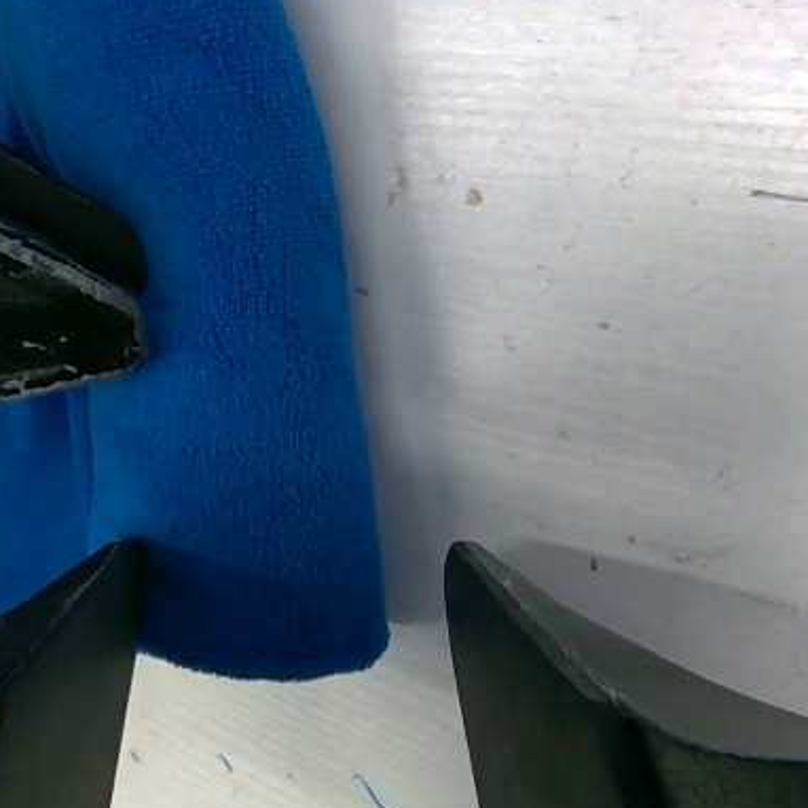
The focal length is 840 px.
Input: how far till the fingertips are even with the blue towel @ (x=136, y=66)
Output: 0.054 m
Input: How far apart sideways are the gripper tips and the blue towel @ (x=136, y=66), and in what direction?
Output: Left: 0.026 m
